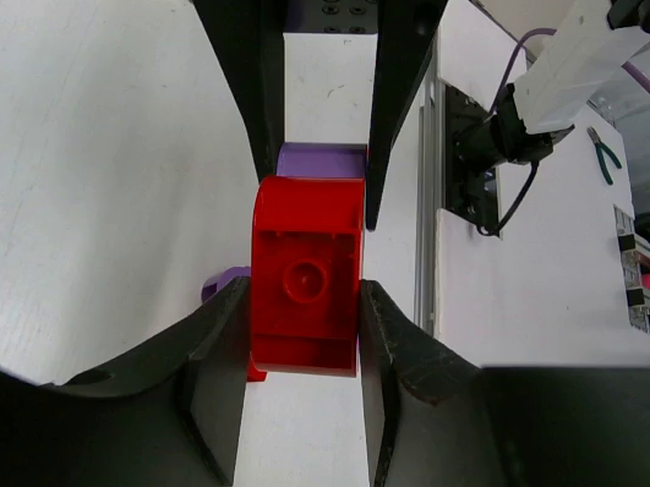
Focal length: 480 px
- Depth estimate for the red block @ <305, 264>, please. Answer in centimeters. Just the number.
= 14.2
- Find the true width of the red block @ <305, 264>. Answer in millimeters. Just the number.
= 32
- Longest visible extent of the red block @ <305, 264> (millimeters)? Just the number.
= 58
